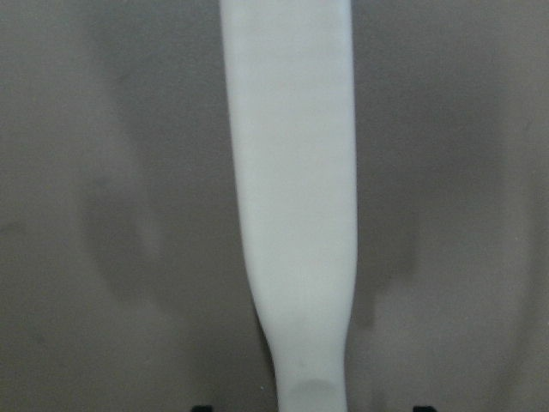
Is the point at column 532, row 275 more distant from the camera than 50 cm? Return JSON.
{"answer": false}
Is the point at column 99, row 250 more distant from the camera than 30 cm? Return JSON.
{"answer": false}
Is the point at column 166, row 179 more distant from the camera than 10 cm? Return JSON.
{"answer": true}
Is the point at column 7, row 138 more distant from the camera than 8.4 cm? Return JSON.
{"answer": true}
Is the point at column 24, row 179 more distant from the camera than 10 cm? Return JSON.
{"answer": true}
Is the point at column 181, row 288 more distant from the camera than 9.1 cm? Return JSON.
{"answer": true}
